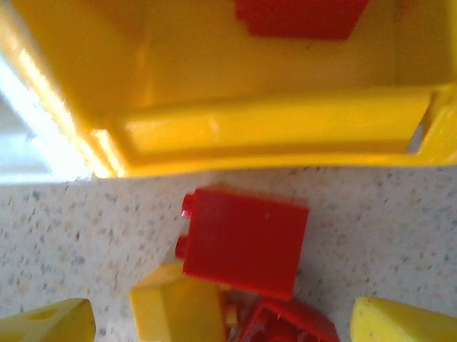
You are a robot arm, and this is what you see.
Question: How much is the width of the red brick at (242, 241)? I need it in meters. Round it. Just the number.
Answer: 0.04

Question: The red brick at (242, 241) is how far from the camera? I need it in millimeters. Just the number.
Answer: 110

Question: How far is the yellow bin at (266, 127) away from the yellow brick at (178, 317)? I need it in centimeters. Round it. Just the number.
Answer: 7

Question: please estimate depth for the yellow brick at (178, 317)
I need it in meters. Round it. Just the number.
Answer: 0.12

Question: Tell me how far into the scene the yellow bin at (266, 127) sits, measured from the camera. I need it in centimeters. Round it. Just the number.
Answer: 10

